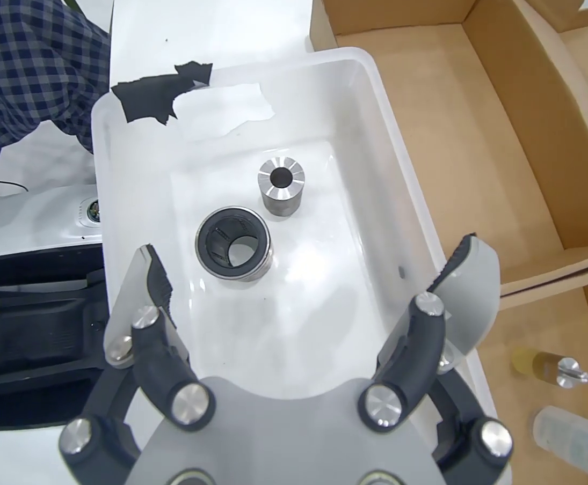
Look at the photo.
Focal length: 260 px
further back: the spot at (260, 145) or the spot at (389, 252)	spot at (260, 145)
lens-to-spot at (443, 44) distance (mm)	284
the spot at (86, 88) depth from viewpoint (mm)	356
